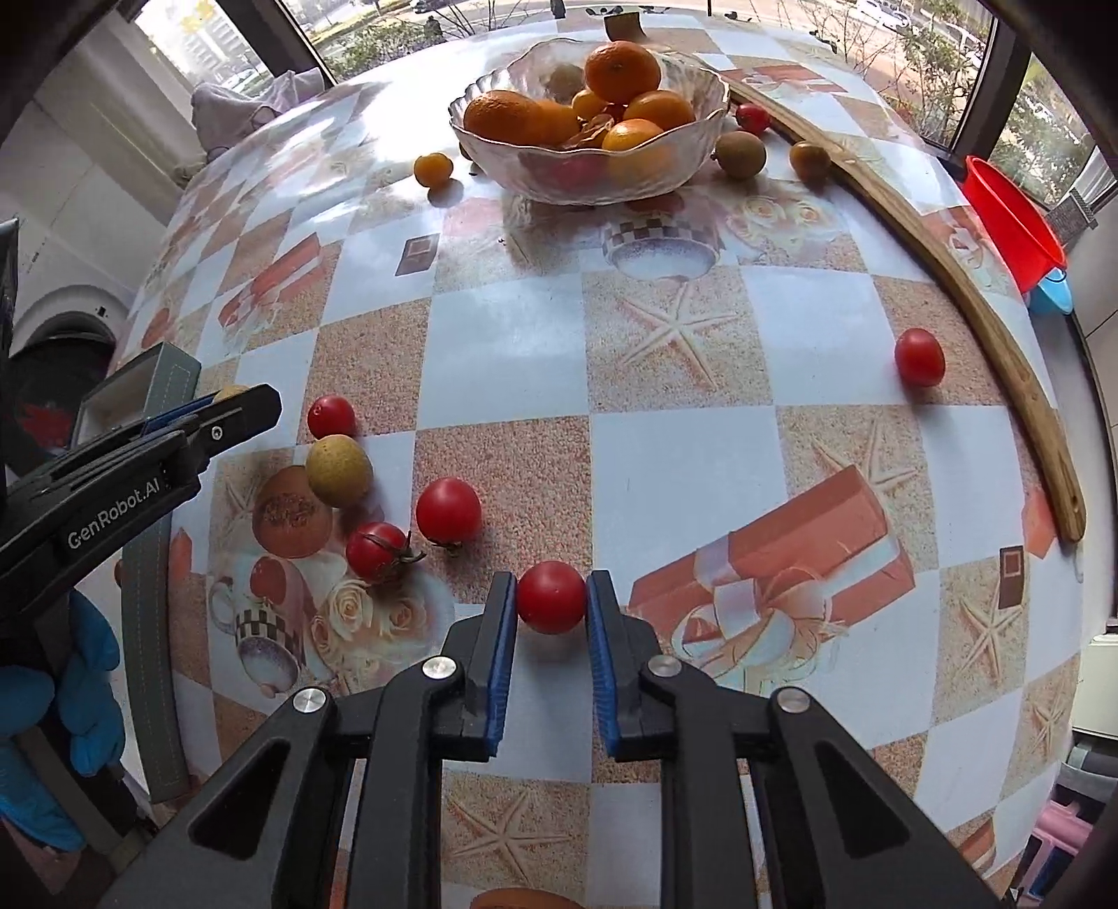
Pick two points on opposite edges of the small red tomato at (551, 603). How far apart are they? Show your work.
Actual size ≈ 2.1 cm
Opposite edges: (551, 560), (551, 634)
Size in the image = 634 − 560 = 74 px
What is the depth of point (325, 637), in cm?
14.8
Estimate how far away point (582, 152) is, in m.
0.120
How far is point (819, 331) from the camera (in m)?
0.135
